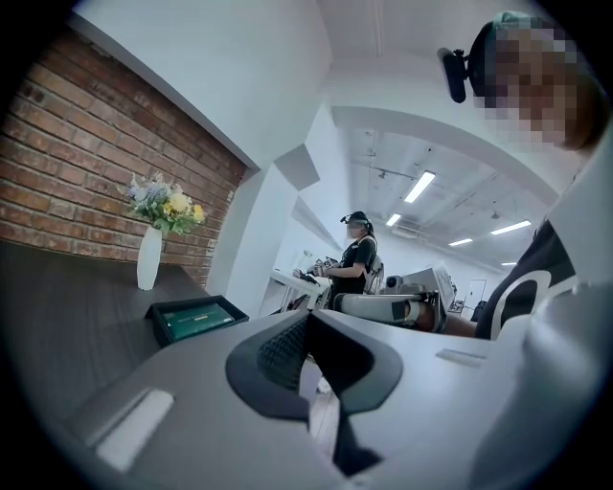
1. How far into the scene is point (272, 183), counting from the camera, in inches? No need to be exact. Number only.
32
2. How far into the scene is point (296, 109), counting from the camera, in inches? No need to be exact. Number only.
30
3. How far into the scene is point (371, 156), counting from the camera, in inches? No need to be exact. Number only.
88
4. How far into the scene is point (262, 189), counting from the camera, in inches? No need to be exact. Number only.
30
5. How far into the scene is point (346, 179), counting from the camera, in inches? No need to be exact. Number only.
104
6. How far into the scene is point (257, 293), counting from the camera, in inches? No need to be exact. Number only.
40
